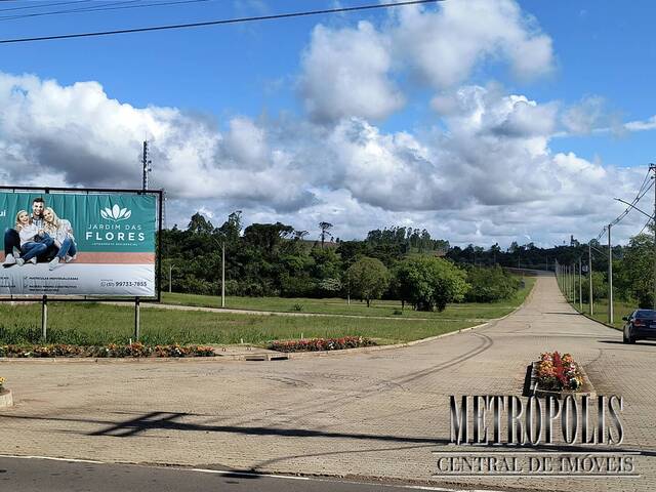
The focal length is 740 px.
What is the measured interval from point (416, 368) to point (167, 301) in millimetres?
55978

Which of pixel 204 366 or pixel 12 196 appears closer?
pixel 204 366

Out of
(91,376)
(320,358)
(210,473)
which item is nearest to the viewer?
(210,473)

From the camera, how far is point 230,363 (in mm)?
19578

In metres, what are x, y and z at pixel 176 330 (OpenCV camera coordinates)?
(-6.14, 3.43, 29.94)

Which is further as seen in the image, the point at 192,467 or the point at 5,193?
the point at 5,193

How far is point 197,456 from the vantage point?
8656 millimetres

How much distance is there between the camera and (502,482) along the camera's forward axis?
7559 mm

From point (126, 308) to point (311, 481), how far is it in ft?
153

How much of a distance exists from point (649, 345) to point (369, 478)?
2677 centimetres

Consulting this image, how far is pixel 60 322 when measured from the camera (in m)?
33.4

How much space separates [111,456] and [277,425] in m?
2.83

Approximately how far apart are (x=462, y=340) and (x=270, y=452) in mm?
24125

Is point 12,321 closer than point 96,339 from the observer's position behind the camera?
No

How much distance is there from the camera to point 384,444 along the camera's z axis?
947cm

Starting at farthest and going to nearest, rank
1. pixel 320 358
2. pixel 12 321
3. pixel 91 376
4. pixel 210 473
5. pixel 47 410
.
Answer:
pixel 12 321 → pixel 320 358 → pixel 91 376 → pixel 47 410 → pixel 210 473

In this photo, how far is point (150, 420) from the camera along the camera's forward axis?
11.0 meters

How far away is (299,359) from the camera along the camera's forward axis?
837 inches

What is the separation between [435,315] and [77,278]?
168 ft

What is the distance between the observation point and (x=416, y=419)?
37.1 feet

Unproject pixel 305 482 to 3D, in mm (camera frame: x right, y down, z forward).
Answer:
(-225, 2409, 7520)

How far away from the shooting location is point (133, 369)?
1795cm

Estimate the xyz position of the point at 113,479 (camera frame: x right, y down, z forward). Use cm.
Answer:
(-216, 235, 743)
